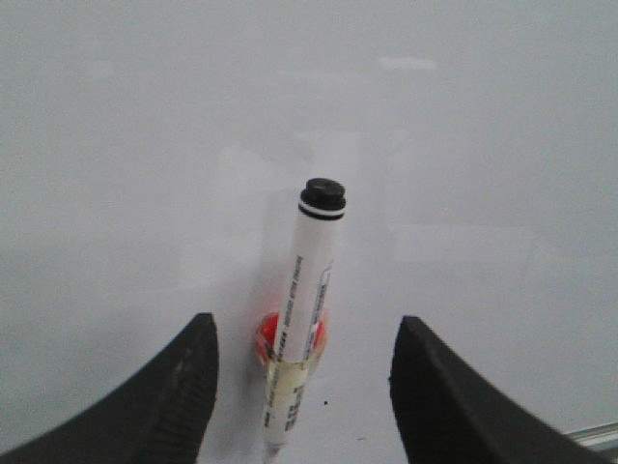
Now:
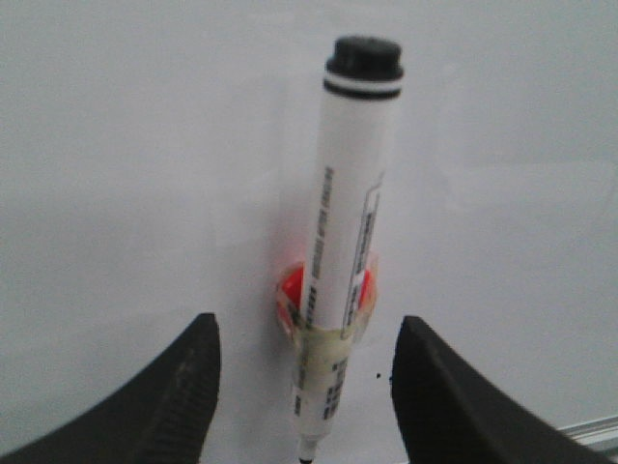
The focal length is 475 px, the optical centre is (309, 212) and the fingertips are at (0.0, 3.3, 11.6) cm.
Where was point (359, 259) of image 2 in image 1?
[315, 314]
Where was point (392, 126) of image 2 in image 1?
[338, 233]
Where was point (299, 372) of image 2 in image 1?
[269, 394]
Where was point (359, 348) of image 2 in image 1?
[312, 379]
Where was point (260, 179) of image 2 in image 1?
[250, 254]
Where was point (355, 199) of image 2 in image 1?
[315, 276]
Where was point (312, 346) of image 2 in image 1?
[281, 374]
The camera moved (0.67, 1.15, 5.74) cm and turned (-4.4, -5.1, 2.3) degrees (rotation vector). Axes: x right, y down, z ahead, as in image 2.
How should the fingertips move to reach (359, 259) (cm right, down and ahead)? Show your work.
Same point in image 1: (315, 314)
Lens distortion: small
Corrected for the turn = (315, 314) rotated by (4.4, 5.1, -2.3) degrees = (360, 276)
Disparity in y = 276 - 259 = 17 px
Pixels from centre = 276 - 212 = 64 px
Depth = (focal length * move down - pixels from centre * move ahead) / disparity = (475 * 1.15 - 64 * 5.74) / 17 = (546.25 - 367.36) / 17 = 178.89 / 17 = 10.5 cm
Right of the camera = (x - centre x) * depth / focal length = (359 - 309) * 10.5 / 475 = 1.1 cm
Down from the camera = (y - centre y) * depth / focal length = (259 - 212) * 10.5 / 475 = 1.0 cm
Offset = (right, down, depth) - fingertips = (1.1, 1.0, 10.5) - (0.0, 3.3, 11.6) = (1.1, -2.3, -1.1) cm
Between the fingers? no
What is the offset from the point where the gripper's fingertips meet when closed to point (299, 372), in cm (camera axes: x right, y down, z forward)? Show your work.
Same point in image 1: (269, 394)
Lens distortion: small
Corrected for the turn = (269, 394) rotated by (4.4, 5.1, -2.3) degrees = (318, 353)
Disparity in x = 318 - 299 = 19 px
Pixels from centre = 318 - 309 = 9 px
Depth = (focal length * move right - pixels from centre * move ahead) / disparity = (475 * 0.67 - 9 * 5.74) / 19 = (318.25 - 51.66) / 19 = 266.59 / 19 = 14.0 cm
Right of the camera = (x - centre x) * depth / focal length = (299 - 309) * 14.0 / 475 = -0.3 cm
Down from the camera = (y - centre y) * depth / focal length = (372 - 212) * 14.0 / 475 = 4.7 cm
Offset = (right, down, depth) - fingertips = (-0.3, 4.7, 14.0) - (0.0, 3.3, 11.6) = (-0.3, 1.4, 2.4) cm
Between the fingers? no
